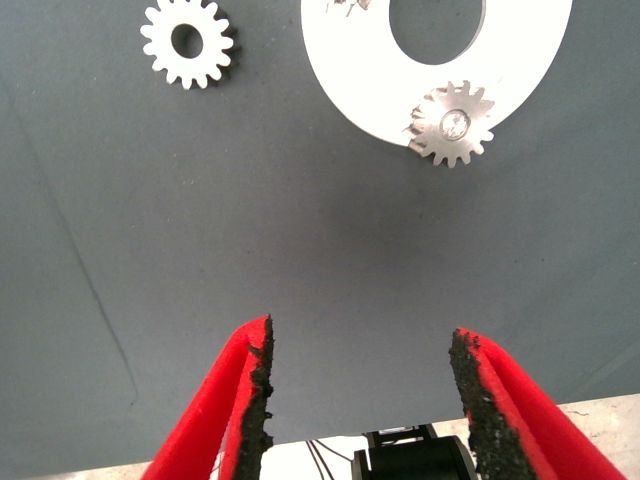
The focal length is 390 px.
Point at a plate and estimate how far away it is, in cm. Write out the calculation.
Location: (360, 80)
Endpoints: (314, 73), (545, 73)
Apparent span = 545 - 314 = 231 px
Physical span ~ 12.6 cm
Depth = focal length * physical span / apparent span = 390 * 12.6 / 231 = 21.3 cm
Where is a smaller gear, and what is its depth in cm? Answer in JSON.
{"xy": [188, 42], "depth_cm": 20.2}
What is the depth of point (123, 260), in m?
0.255
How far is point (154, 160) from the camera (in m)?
0.228
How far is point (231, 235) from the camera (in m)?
0.251
